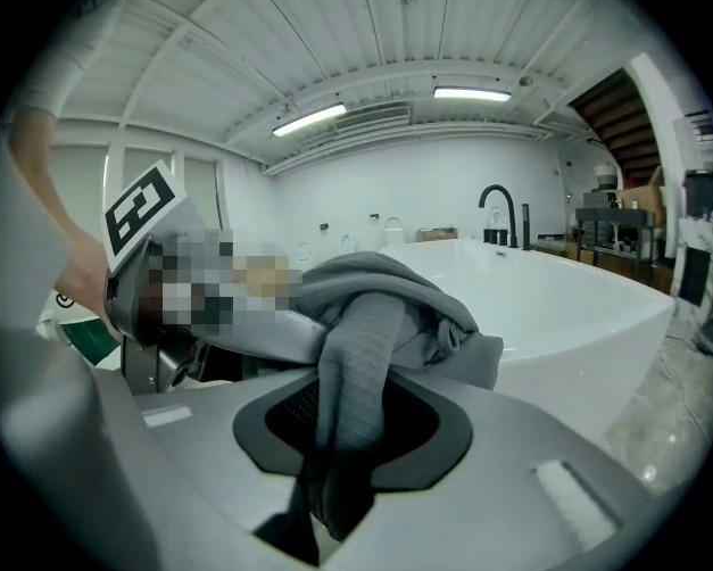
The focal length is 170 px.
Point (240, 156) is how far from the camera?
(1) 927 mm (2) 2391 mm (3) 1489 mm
2
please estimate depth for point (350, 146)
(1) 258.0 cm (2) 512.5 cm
1
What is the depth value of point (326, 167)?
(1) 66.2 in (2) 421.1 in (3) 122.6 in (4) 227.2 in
3
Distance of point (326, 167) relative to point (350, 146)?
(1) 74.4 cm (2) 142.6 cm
1
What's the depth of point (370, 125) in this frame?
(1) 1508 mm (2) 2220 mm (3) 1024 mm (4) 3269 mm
2
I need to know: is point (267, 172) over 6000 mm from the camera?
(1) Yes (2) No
2
